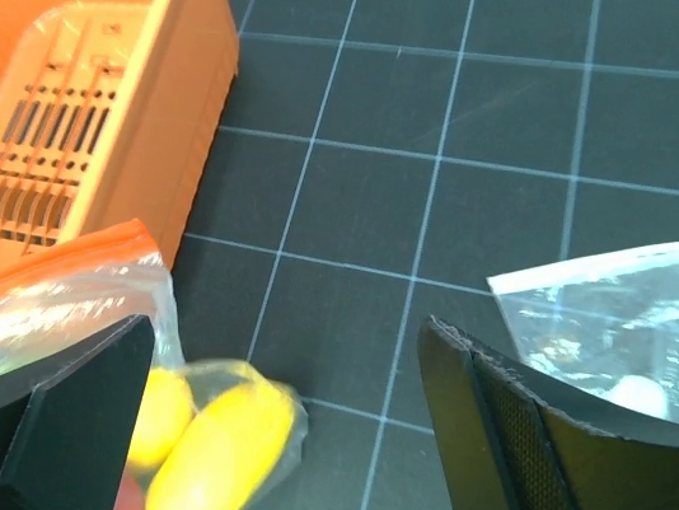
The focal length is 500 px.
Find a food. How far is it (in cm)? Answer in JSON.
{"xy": [229, 449], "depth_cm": 31.1}
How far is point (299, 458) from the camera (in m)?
0.354
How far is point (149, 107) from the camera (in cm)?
30.2
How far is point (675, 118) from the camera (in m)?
0.389
